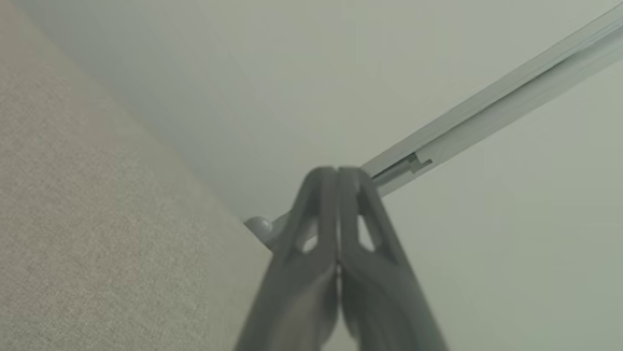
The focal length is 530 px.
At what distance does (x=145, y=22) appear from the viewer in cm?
66.9

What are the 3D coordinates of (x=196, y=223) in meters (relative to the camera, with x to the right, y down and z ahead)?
(-0.087, 0.036, 0.414)

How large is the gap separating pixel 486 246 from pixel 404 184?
188mm

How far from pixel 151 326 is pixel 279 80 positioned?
45.3cm

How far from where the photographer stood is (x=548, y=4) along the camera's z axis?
0.646 m

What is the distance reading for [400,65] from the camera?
2.283 feet

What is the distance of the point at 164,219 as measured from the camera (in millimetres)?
381

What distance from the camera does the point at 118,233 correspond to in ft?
1.097

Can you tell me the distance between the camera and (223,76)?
0.709m

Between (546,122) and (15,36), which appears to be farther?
(546,122)

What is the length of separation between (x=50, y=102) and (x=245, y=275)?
191mm

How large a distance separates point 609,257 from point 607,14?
1.411 feet

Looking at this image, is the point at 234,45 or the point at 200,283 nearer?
the point at 200,283

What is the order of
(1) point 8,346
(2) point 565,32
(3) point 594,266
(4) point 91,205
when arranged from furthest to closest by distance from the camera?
(3) point 594,266 > (2) point 565,32 > (4) point 91,205 > (1) point 8,346

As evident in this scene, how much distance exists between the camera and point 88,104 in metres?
0.383

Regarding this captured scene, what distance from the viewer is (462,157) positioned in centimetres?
78.1

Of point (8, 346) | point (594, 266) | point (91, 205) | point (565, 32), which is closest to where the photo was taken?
point (8, 346)

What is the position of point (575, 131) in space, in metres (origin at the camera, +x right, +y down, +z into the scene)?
(0.389, -0.064, 0.748)

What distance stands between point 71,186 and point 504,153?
24.62 inches

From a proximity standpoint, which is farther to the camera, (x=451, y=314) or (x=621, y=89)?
(x=451, y=314)

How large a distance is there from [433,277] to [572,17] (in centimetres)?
47.1

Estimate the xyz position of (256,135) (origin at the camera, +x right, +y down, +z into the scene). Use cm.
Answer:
(-7.6, -5.9, 75.8)

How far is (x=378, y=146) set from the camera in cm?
76.6
